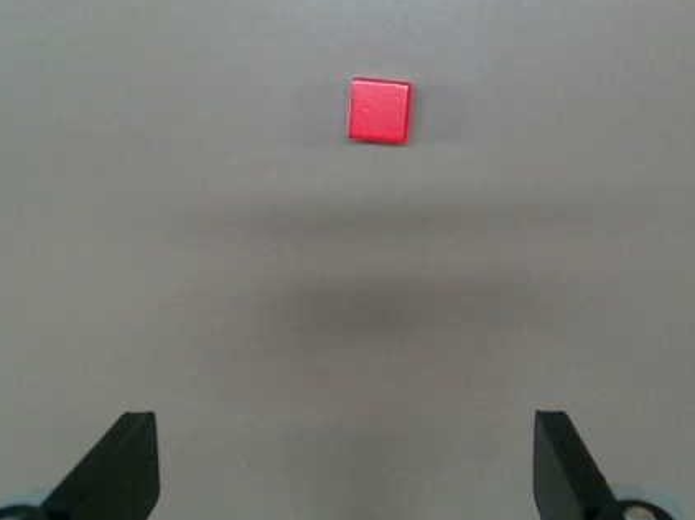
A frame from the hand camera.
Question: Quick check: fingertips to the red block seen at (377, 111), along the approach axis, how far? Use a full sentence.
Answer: The remaining forward travel before the fingers are even with the red block seen at (377, 111) is 38.5 centimetres.

